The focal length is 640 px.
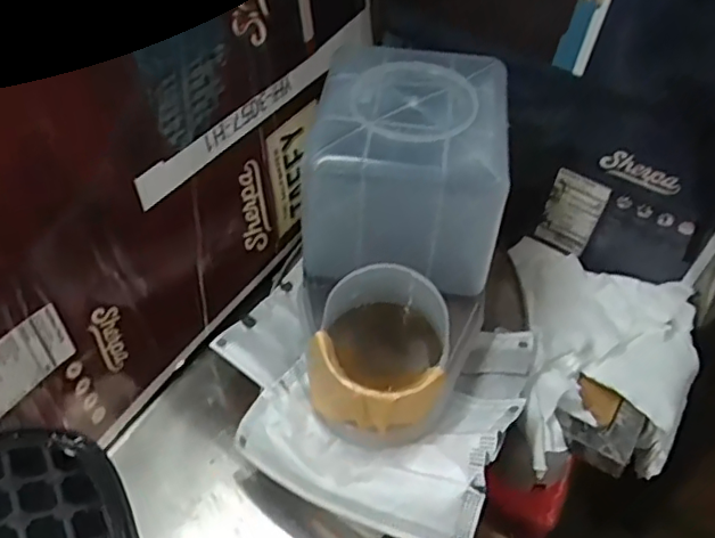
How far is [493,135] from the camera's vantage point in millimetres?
435

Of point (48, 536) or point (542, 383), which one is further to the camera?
point (542, 383)

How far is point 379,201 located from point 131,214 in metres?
0.160

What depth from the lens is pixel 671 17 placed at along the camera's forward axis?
0.456 meters

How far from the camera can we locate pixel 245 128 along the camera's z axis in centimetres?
48.3

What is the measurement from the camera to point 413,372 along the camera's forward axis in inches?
17.15

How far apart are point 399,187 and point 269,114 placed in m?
0.152

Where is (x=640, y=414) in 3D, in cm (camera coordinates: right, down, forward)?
(21.1, 10.8, 48.0)

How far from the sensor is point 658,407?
475 mm

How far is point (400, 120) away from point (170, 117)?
149 millimetres

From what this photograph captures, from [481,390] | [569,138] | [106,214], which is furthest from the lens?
[569,138]

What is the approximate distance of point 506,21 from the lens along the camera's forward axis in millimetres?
510

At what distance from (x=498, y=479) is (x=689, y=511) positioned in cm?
53.6

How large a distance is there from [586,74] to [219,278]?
324mm

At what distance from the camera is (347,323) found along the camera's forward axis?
1.505ft

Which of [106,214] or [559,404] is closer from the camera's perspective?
[106,214]

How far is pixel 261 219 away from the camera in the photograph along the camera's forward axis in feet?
1.782

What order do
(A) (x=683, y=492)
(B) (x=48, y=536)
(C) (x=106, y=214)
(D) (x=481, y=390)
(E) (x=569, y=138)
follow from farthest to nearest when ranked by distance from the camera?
(A) (x=683, y=492), (E) (x=569, y=138), (D) (x=481, y=390), (C) (x=106, y=214), (B) (x=48, y=536)

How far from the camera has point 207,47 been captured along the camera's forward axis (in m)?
0.424

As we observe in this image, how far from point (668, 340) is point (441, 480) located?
0.245 m

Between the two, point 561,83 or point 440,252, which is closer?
point 440,252

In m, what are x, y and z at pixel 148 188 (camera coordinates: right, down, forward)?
(-0.135, -0.052, 0.417)

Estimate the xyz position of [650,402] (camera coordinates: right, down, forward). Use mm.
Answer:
(218, 100, 480)
